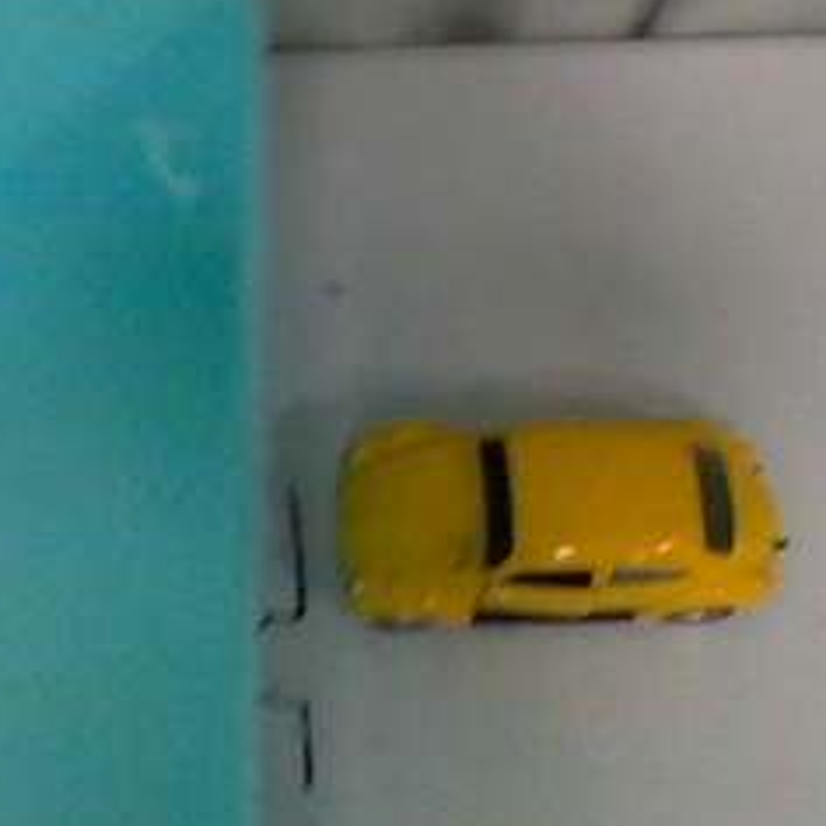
Judging by the image, how wide do you think the toy seen at [561, 523] is? Roughly is fine.

46 mm

What's the real length of the toy seen at [561, 523], longest dimension? Roughly is fine.

102 mm

Depth reading at the toy seen at [561, 523]? Roughly is fine.

309 mm

